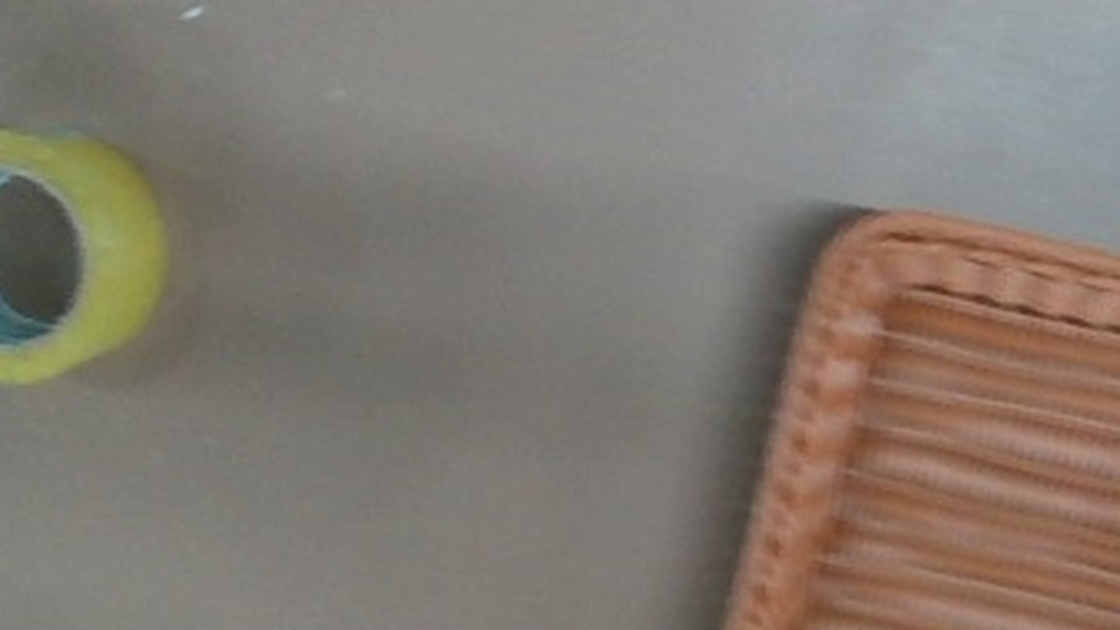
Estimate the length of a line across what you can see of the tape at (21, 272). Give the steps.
True size ≈ 10.9 cm
Opposite edges: (21, 134), (21, 382)
Size in pixels = 382 − 134 = 248 px
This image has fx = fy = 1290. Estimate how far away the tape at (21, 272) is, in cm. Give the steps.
Depth = focal length × true size / size in pixels = 1290 × 10.9 / 248 = 56.7 cm
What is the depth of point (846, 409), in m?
0.56
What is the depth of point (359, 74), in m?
0.58
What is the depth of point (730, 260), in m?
0.58
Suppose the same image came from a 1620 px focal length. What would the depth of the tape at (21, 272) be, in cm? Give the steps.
Depth = focal length × true size / size in pixels = 1620 × 10.9 / 248 = 71.2 cm
